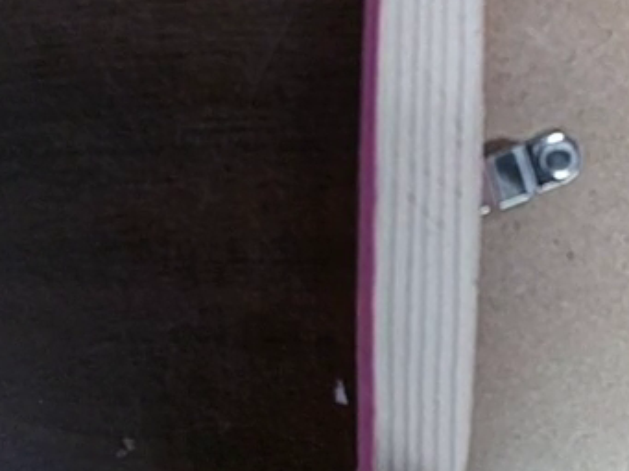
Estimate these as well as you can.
Q1. Using depth, how far is the point at [58, 290] from the point at [386, 84]?
A. 6.4 cm B. 13.9 cm
A1. A.

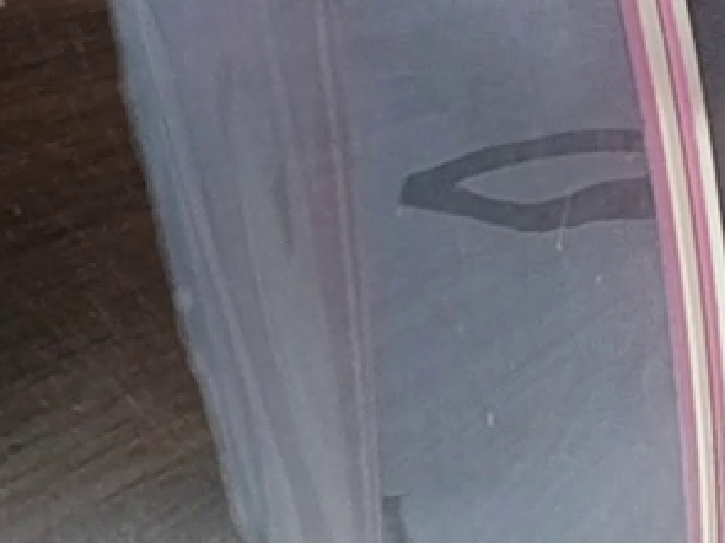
Q2. Using depth, how far is the point at [232, 436] from the point at [588, 367]?
A. 14.1 cm B. 9.9 cm
A2. A.

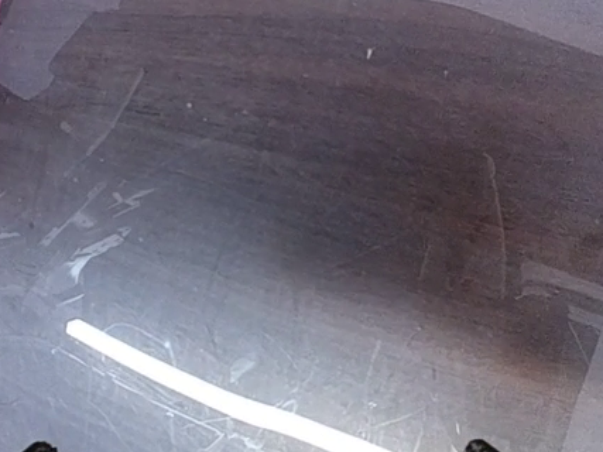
Q3. Using depth, how far is the point at [47, 16] from the point at [136, 411]?
A. 16.0 cm B. 8.8 cm
A3. A.

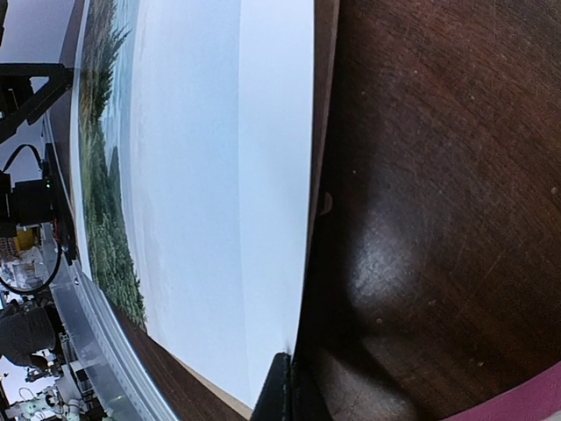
Q4. Using depth, how far is the point at [351, 310] from the point at [217, 120]?
A. 8.4 cm B. 5.0 cm
A4. A.

